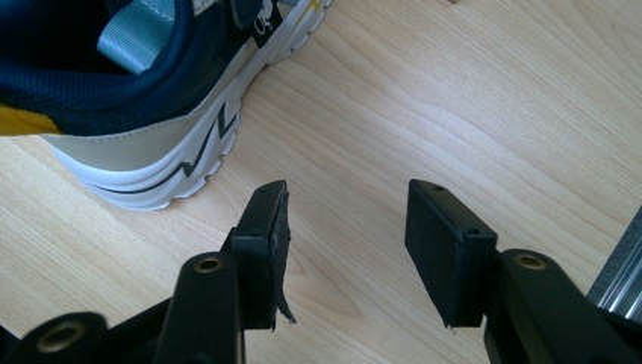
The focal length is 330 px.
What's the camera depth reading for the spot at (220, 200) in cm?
18.9
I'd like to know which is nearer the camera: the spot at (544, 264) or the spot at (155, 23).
spot at (544, 264)
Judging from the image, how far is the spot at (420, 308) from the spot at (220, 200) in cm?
13.0
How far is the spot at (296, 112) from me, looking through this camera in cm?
19.5
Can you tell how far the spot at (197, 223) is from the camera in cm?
18.8
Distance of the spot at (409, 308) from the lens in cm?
18.7
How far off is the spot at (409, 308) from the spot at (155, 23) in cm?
19.0
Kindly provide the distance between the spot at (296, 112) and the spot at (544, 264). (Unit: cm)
15.2
